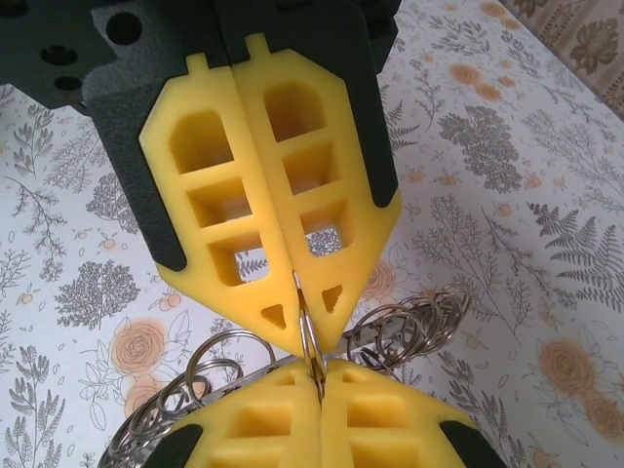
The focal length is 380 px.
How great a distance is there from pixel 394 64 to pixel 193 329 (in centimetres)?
40.4

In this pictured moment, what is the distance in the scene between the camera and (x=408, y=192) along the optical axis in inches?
15.18

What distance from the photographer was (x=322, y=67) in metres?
0.073

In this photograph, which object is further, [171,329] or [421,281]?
[421,281]

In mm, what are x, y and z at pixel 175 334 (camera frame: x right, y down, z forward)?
(-109, 79, 295)

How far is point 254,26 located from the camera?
69 mm

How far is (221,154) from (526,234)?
1.204ft

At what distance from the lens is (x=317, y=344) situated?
0.083m

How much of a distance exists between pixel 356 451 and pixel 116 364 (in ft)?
0.914

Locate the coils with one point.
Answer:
(409, 327)

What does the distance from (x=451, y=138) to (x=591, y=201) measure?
159 mm

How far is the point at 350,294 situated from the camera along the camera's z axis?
84 millimetres

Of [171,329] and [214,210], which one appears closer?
[214,210]

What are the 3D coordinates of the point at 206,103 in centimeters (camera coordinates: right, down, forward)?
(-2.0, -2.4, 7.1)

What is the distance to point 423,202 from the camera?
0.381 metres

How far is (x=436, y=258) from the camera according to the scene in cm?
34.9

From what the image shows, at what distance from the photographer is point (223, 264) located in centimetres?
8.4

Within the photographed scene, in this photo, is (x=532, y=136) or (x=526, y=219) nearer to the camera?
(x=526, y=219)
